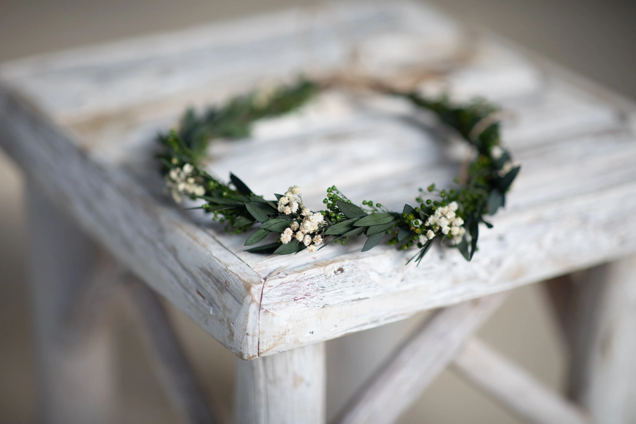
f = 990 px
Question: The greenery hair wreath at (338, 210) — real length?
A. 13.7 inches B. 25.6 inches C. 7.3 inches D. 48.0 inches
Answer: C

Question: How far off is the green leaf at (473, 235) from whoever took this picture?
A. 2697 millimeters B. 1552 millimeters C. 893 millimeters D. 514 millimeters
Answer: D

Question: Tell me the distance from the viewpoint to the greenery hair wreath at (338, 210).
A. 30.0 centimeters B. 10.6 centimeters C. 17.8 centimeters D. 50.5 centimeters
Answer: D

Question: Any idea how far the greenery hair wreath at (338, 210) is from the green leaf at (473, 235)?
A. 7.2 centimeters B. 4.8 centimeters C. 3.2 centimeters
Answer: A

